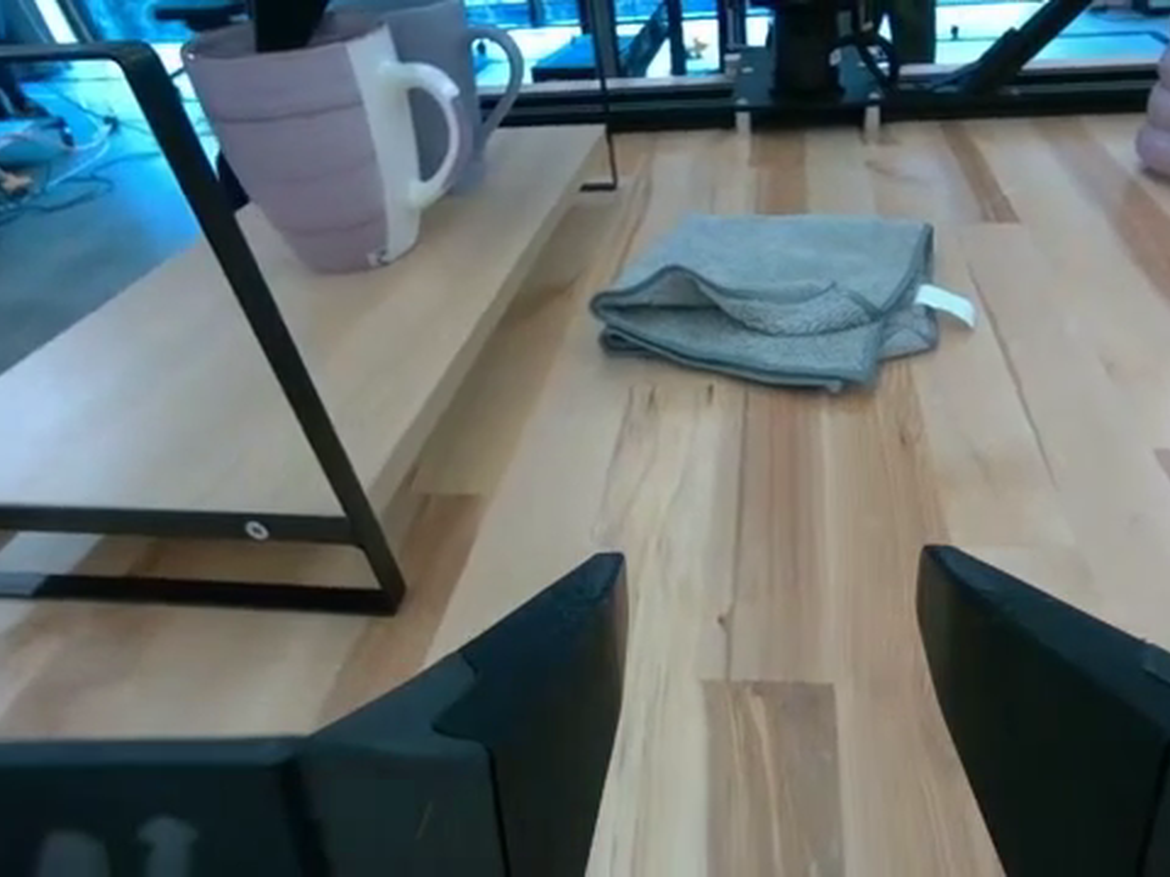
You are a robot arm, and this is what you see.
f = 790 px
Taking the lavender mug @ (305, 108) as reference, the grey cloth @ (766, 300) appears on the right side in the photo.
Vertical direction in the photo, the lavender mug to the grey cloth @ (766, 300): down.
